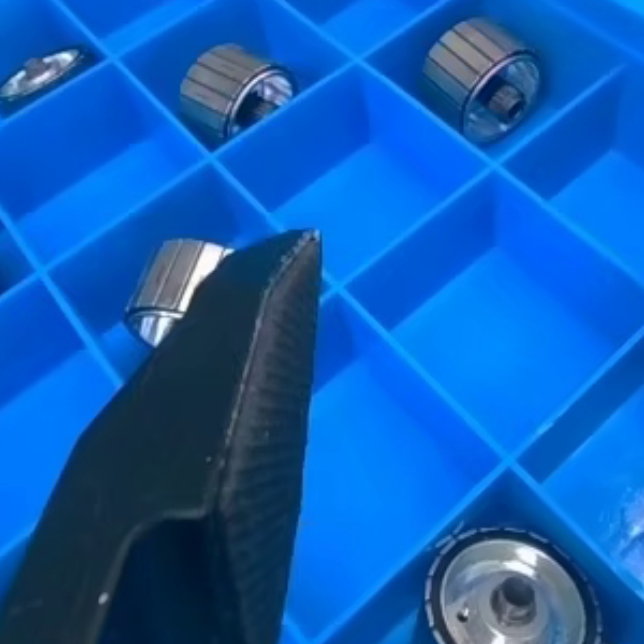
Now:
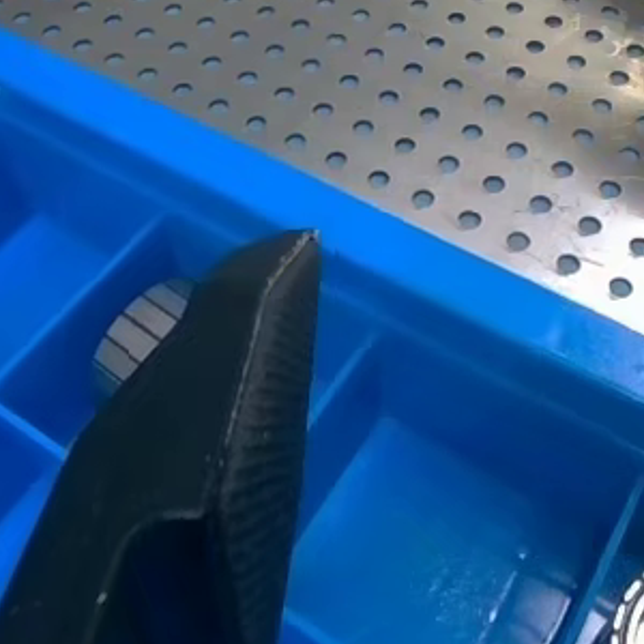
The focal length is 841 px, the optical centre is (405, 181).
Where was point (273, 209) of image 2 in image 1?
out of view
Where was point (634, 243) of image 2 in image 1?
out of view
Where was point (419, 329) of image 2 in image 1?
out of view
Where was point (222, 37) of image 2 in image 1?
out of view
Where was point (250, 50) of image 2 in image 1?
out of view
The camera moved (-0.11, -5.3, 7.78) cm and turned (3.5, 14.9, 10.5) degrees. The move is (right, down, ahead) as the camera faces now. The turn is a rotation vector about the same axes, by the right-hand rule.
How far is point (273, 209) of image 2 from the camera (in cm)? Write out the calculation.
Match in image 1: out of view, so can't triangulate
Estimated depth ≈ 16.2 cm
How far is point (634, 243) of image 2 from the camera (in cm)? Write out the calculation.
Match in image 1: out of view, so can't triangulate
Estimated depth ≈ 22.8 cm
